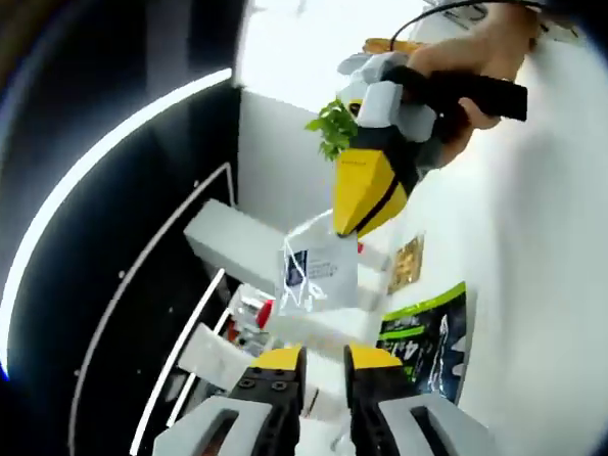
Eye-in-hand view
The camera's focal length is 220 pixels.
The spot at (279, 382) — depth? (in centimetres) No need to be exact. 7 cm, roughly.
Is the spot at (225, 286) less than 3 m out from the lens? no
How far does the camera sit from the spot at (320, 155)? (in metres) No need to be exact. I'd estimate 2.79 m.
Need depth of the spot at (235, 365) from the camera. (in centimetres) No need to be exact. That's 26 cm.
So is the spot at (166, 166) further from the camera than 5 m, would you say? no
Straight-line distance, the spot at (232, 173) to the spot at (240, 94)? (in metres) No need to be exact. Estimated: 1.50 m.
